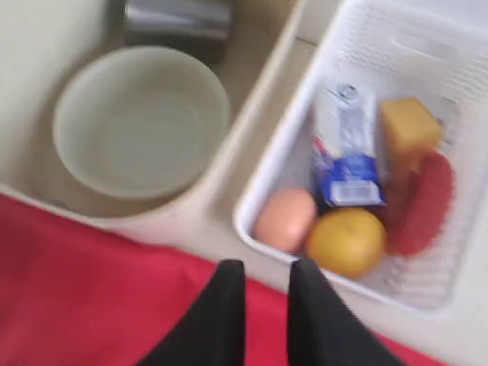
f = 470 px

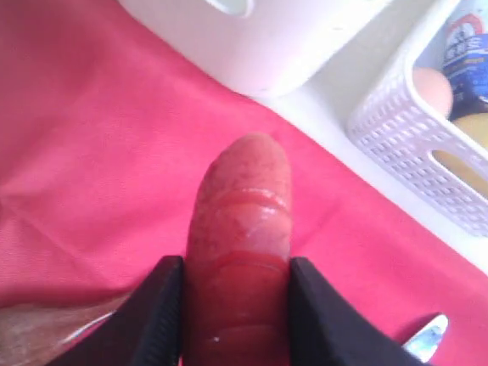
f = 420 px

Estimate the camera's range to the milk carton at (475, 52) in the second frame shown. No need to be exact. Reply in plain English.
The milk carton at (475, 52) in the second frame shown sits about 256 millimeters away.
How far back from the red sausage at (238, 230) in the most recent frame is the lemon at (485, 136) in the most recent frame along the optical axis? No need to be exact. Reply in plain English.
The lemon at (485, 136) in the most recent frame is 141 millimeters farther back.
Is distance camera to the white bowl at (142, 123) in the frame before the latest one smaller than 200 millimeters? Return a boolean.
False
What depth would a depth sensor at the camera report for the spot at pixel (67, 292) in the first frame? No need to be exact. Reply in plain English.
Depth: 364 millimeters.
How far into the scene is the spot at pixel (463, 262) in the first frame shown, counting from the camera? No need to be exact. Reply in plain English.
The spot at pixel (463, 262) in the first frame shown sits about 292 millimeters away.
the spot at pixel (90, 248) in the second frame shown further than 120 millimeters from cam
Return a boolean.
True
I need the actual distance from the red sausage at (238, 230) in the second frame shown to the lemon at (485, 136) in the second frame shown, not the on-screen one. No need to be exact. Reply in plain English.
It comes to 200 millimeters.
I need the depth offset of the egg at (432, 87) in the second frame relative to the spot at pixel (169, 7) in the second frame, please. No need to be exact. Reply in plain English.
Close to 38 millimeters.
